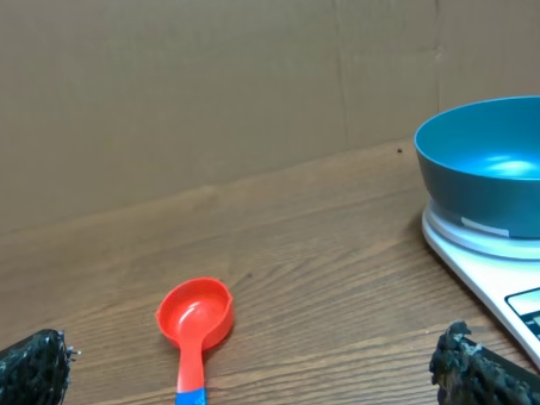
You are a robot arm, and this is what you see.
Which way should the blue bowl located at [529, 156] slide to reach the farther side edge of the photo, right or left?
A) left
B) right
A
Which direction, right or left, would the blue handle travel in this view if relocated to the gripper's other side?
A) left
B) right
B
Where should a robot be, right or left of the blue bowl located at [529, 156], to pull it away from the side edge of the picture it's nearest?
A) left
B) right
A
